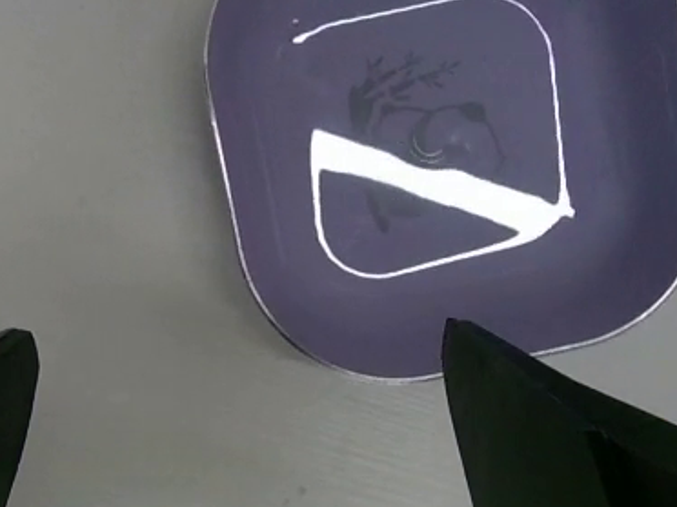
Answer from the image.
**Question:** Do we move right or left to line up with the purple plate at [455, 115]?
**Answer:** right

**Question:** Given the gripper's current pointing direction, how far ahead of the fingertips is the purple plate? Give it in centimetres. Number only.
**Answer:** 10.8

